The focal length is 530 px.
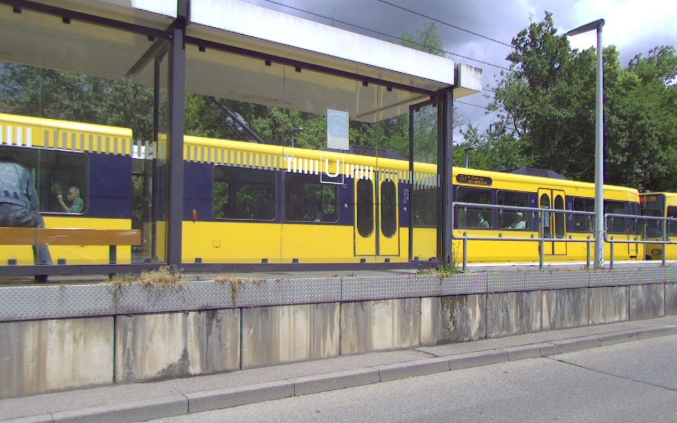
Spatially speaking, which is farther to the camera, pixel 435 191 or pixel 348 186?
pixel 348 186

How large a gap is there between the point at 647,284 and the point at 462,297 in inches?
189

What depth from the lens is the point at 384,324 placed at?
6.19 metres

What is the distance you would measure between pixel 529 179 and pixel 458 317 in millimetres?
11265

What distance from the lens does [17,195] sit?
4.37 metres

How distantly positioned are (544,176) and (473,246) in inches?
159

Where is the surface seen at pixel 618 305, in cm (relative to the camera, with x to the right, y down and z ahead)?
(472, 154, 922)

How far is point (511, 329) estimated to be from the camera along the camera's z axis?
751cm

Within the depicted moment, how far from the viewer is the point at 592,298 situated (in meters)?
8.71

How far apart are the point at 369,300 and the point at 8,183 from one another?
3796mm

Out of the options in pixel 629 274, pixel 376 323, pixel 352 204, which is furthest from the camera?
pixel 352 204

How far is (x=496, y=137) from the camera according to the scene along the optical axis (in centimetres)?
2610

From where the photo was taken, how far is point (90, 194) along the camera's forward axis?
369 inches

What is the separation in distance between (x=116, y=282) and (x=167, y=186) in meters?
0.95

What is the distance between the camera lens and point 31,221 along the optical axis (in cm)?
460

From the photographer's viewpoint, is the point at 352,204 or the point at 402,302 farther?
the point at 352,204

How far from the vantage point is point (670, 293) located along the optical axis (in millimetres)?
10232

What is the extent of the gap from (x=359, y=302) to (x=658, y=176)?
108 ft

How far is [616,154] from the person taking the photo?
2699 cm

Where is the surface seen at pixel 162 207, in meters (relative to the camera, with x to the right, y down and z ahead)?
(-1.61, -0.03, 4.73)

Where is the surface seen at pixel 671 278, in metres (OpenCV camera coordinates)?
(6.17, 1.21, 10.24)

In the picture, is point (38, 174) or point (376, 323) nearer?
point (38, 174)

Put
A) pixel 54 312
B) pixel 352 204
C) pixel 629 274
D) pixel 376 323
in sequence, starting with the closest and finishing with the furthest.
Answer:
pixel 54 312, pixel 376 323, pixel 629 274, pixel 352 204
